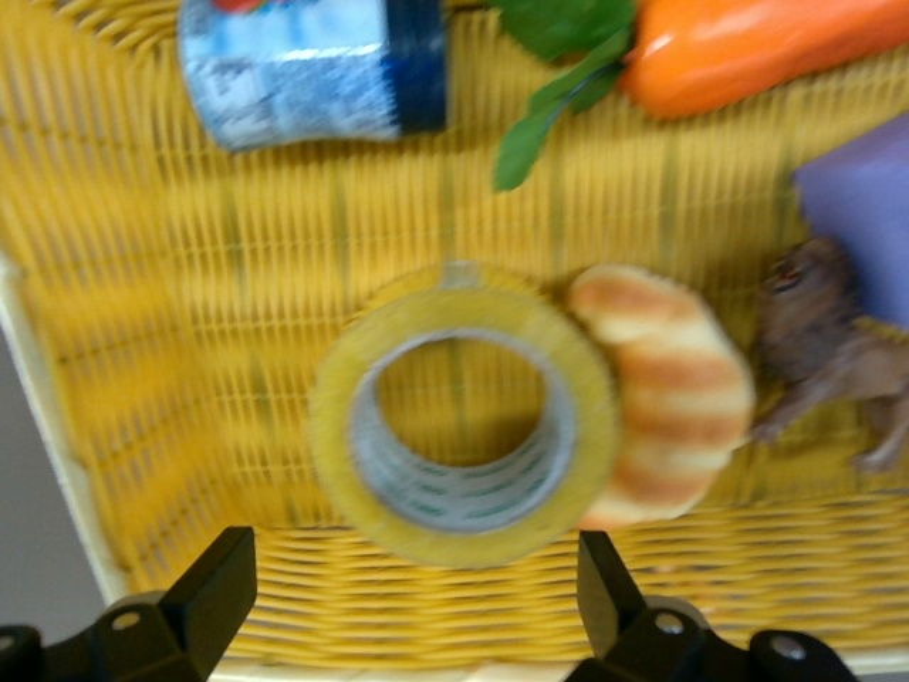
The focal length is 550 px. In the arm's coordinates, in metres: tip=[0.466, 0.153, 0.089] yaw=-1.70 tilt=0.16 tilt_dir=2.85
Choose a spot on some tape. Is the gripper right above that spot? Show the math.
Tape: at (463, 414)
Where the gripper would land: (437, 421)
Offset right in the picture ≈ 0.012 m
Offset up in the picture ≈ 0.003 m
Picture right, in the arm's axes = (cos(yaw), sin(yaw)) = (cos(-1.70), sin(-1.70)) = (-0.129, -0.992)
Picture up, in the arm's axes = (-sin(yaw), cos(yaw)) = (0.992, -0.129)
Move = offset right · picture right + offset up · picture up = 0.012 · (-0.129, -0.992) + 0.003 · (0.992, -0.129) = (0.001, -0.012) m
Goal = tip + move = (0.466, 0.153) + (0.001, -0.012) = (0.467, 0.141) m
Distance to move = √(0.001² + (-0.012)²) = 0.012 m
Lined up (within 0.02 m)? 0.012 < 0.02, so yes
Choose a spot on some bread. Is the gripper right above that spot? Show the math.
Bread: at (668, 398)
Where the gripper would land: (437, 421)
Offset right in the picture ≈ 0.090 m
Offset up in the picture ≈ 0.025 m
Picture right, in the arm's axes = (cos(yaw), sin(yaw)) = (cos(-1.70), sin(-1.70)) = (-0.129, -0.992)
Picture up, in the arm's axes = (-sin(yaw), cos(yaw)) = (0.992, -0.129)
Move = offset right · picture right + offset up · picture up = 0.090 · (-0.129, -0.992) + 0.025 · (0.992, -0.129) = (0.013, -0.093) m
Goal = tip + move = (0.466, 0.153) + (0.013, -0.093) = (0.479, 0.060) m
Distance to move = √(0.013² + (-0.093)²) = 0.094 m
Lined up (within 0.02 m)? 0.094 ≥ 0.02, so no
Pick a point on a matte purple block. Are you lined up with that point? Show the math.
Matte purple block: at (867, 206)
Where the gripper would land: (437, 421)
Offset right in the picture ≈ 0.147 m
Offset up in the picture ≈ 0.094 m
Picture right, in the arm's axes = (cos(yaw), sin(yaw)) = (cos(-1.70), sin(-1.70)) = (-0.129, -0.992)
Picture up, in the arm's axes = (-sin(yaw), cos(yaw)) = (0.992, -0.129)
Move = offset right · picture right + offset up · picture up = 0.147 · (-0.129, -0.992) + 0.094 · (0.992, -0.129) = (0.074, -0.158) m
Goal = tip + move = (0.466, 0.153) + (0.074, -0.158) = (0.540, -0.005) m
Distance to move = √(0.074² + (-0.158)²) = 0.174 m
Lined up (within 0.02 m)? 0.174 ≥ 0.02, so no
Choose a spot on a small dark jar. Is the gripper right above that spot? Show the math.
Small dark jar: at (313, 68)
Where the gripper would land: (437, 421)
Offset right in the picture ≈ -0.032 m
Offset up in the picture ≈ 0.137 m
Picture right, in the arm's axes = (cos(yaw), sin(yaw)) = (cos(-1.70), sin(-1.70)) = (-0.129, -0.992)
Picture up, in the arm's axes = (-sin(yaw), cos(yaw)) = (0.992, -0.129)
Move = offset right · picture right + offset up · picture up = -0.032 · (-0.129, -0.992) + 0.137 · (0.992, -0.129) = (0.140, 0.014) m
Goal = tip + move = (0.466, 0.153) + (0.140, 0.014) = (0.606, 0.167) m
Distance to move = √(0.140² + 0.014²) = 0.141 m
Lined up (within 0.02 m)? 0.141 ≥ 0.02, so no
